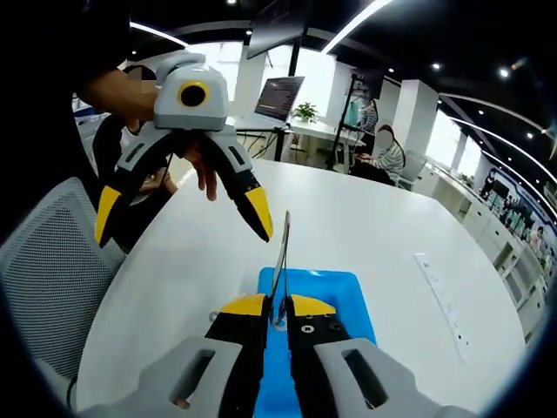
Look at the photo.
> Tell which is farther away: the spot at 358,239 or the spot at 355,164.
spot at 355,164
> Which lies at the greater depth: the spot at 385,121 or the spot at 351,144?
spot at 385,121
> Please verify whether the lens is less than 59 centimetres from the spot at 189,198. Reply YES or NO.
YES
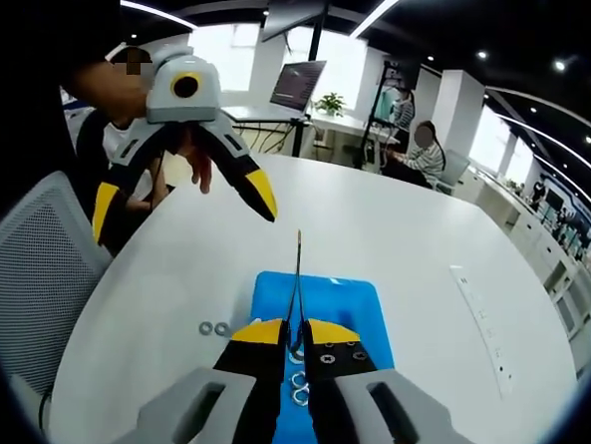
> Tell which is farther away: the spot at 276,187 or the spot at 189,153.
spot at 276,187
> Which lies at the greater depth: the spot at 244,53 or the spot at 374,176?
spot at 244,53
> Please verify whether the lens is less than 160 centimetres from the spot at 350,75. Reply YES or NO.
NO
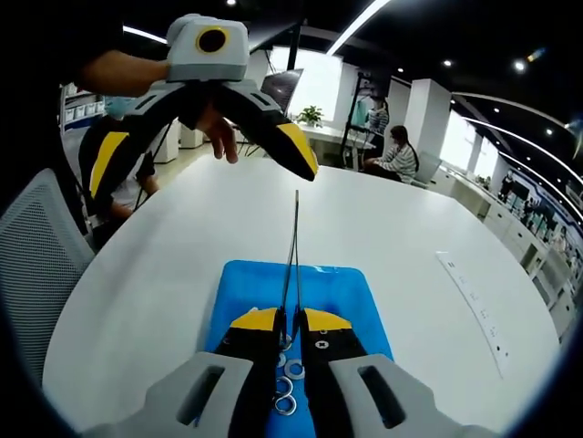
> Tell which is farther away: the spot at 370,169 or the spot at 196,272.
spot at 370,169
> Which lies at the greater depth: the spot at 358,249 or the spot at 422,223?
spot at 422,223
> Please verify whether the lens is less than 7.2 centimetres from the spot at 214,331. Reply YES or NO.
NO
